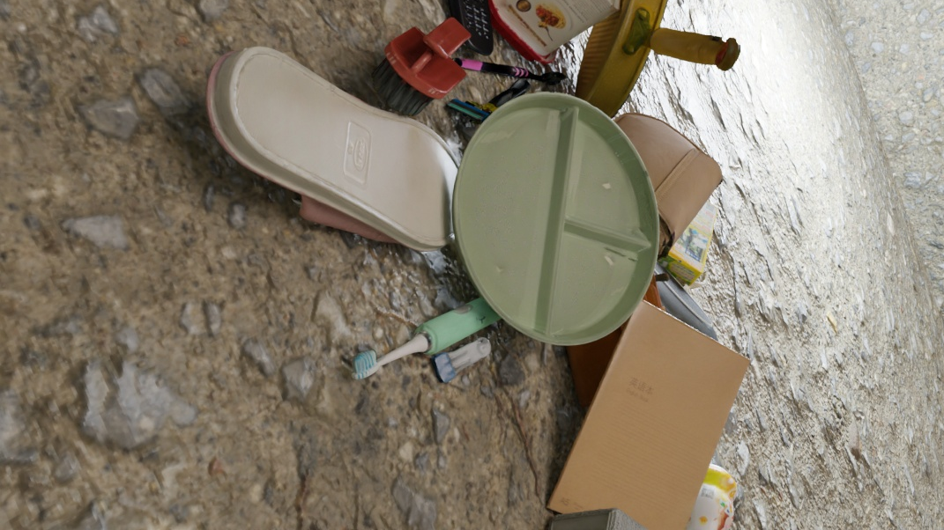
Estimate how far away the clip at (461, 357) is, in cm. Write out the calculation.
Opposite edges: (434, 371), (491, 349)
Actual span parallel to the image plane ≈ 5.1 cm
Span in the image = √((491 - 434)² + (371 - 349)²) = 61 px
Focal length ≈ 810 px
Distance = focal length · actual span / span in the image = 810 · 5.1 / 61 = 67.7 cm
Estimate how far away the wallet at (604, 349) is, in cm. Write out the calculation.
Opposite edges: (656, 276), (573, 384)
Actual span parallel to the image plane ≈ 13.9 cm
Span in the image = √((656 - 573)² + (384 - 276)²) = 136 px
Distance = focal length · actual span / span in the image = 810 · 13.9 / 136 = 82.8 cm
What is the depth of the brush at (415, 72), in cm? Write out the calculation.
Opposite edges: (376, 93), (469, 33)
Actual span parallel to the image plane ≈ 9.2 cm
Span in the image = √((469 - 376)² + (93 - 33)²) = 111 px
Distance = focal length · actual span / span in the image = 810 · 9.2 / 111 = 67.1 cm
